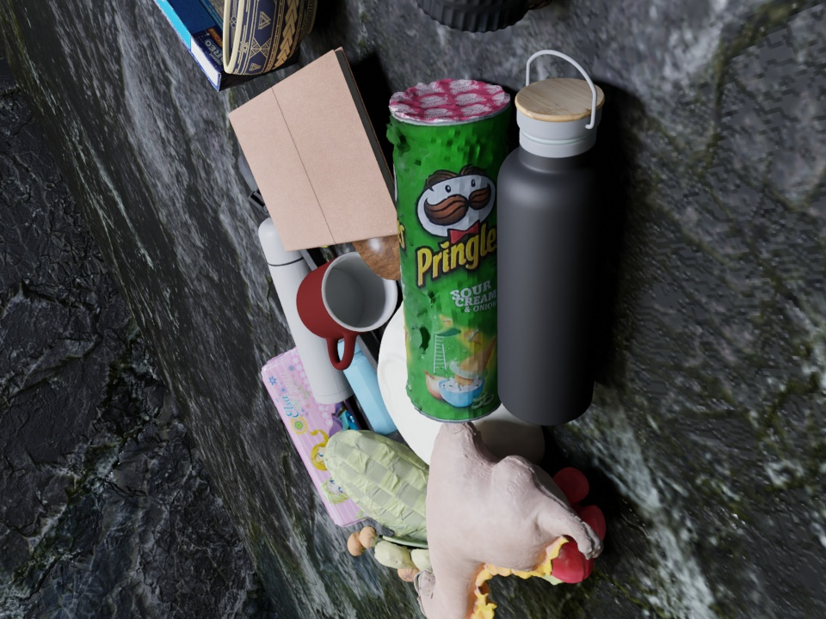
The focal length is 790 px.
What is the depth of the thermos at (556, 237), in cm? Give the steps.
Edge pixels: (551, 50), (544, 425)
Real size across the view ≈ 21.3 cm
Size in pixels = sqrt((551 - 544)^2 + (425 - 50)^2) = 375 px
Distance = focal length * real size / size in pixels = 790 * 21.3 / 375 = 44.9 cm
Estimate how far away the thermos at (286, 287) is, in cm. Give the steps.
Edge pixels: (271, 218), (336, 403)
Real size across the view ≈ 21.9 cm
Size in pixels = sqrt((336 - 271)^2 + (403 - 218)^2) = 196 px
Distance = focal length * real size / size in pixels = 790 * 21.9 / 196 = 88.3 cm
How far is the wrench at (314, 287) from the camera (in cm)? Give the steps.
Edge pixels: (238, 167), (393, 307)
Real size across the view ≈ 21.2 cm
Size in pixels = sqrt((393 - 238)^2 + (307 - 167)^2) = 209 px
Distance = focal length * real size / size in pixels = 790 * 21.2 / 209 = 80.1 cm
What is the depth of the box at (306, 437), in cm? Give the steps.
Edge pixels: (282, 353), (363, 519)
Real size across the view ≈ 23.7 cm
Size in pixels = sqrt((363 - 282)^2 + (519 - 353)^2) = 185 px
Distance = focal length * real size / size in pixels = 790 * 23.7 / 185 = 101.2 cm
